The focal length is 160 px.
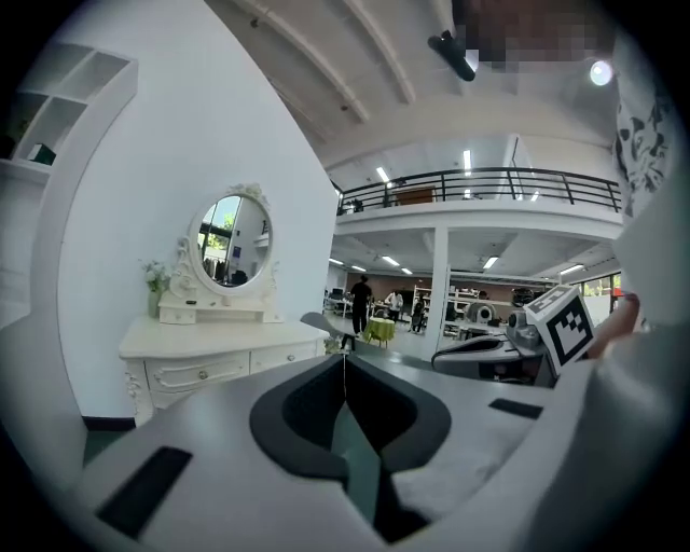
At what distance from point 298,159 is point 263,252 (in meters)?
0.852

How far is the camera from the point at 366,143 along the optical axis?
377.9 centimetres

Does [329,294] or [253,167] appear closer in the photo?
[253,167]

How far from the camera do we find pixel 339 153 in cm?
427.6

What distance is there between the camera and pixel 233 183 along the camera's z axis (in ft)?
2.631

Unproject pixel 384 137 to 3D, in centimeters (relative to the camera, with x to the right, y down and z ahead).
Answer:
(106.6, -363.6, 347.1)

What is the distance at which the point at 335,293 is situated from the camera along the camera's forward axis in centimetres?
634.7

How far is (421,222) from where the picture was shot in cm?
275.0

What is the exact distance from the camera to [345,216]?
146.25 inches

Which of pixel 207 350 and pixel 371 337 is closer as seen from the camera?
pixel 207 350

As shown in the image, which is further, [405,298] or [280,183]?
[405,298]

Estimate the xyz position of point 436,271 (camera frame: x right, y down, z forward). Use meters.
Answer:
(1.556, -0.074, 2.536)

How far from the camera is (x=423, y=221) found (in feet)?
8.942

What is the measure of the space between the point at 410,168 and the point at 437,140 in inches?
48.34

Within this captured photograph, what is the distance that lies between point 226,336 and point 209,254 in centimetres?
48.7

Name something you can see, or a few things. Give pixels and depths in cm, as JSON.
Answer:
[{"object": "dressing table", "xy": [205, 350], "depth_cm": 44.6}]

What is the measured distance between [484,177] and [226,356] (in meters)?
4.410

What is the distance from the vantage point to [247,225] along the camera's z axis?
0.948 meters
